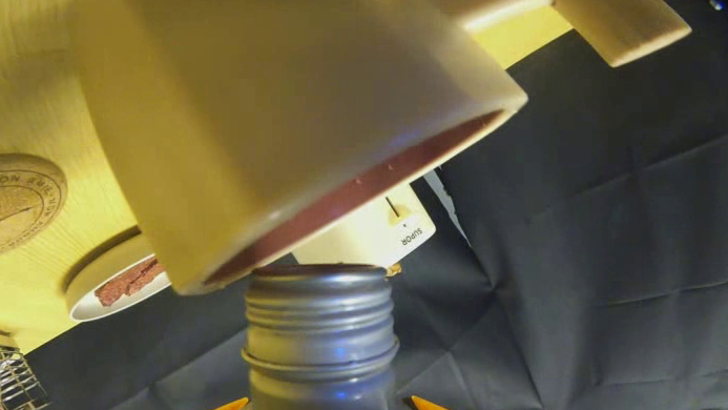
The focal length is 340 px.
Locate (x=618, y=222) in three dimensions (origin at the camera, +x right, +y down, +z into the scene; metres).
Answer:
(0.563, 0.007, 0.611)

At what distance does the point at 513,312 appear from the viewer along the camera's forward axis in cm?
94.1

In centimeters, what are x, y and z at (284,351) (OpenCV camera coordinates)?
(-1.7, 3.7, 6.8)

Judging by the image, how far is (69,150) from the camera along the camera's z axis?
15.6cm

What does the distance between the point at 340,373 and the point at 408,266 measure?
800mm

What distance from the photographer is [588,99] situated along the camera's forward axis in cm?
54.0

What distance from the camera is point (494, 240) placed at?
893 millimetres

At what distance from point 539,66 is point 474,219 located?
0.502m

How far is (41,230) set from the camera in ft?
0.588

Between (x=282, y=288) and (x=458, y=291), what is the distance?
0.920 m

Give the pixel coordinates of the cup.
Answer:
(270, 88)

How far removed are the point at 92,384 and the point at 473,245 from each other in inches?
39.74

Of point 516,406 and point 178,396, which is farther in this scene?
point 516,406

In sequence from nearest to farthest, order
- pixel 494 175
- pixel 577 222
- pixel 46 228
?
pixel 46 228 < pixel 577 222 < pixel 494 175

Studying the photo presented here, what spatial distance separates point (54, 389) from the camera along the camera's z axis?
33.6 cm

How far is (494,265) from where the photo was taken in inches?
36.45

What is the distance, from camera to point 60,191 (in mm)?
173

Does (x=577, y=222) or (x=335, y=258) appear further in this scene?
(x=577, y=222)
